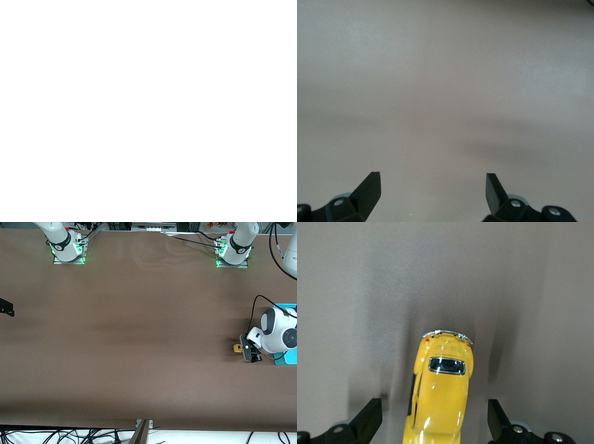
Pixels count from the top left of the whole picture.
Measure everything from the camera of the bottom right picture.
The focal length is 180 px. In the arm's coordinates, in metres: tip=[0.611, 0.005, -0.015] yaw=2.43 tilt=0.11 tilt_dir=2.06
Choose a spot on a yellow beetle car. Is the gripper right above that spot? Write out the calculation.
Yellow beetle car: pixel (441, 393)
Spot straight below the gripper: (435, 402)
Error right in the image ~ 0.003 m
Error up in the image ~ 0.029 m
Image right, in the arm's axes = (cos(yaw), sin(yaw)) = (cos(2.43), sin(2.43)) = (-0.757, 0.653)
Image up, in the arm's axes = (-sin(yaw), cos(yaw)) = (-0.653, -0.757)
Move = error right * image right + error up * image up = 0.003 * (-0.757, 0.653) + 0.029 * (-0.653, -0.757) = (-0.021, -0.020) m
Target = tip + move = (0.611, 0.005) + (-0.021, -0.020) = (0.590, -0.015) m
Distance to move = sqrt((-0.021)**2 + (-0.020)**2) = 0.029 m
Lined up (within 0.02 m)? 0.029 >= 0.02, so no
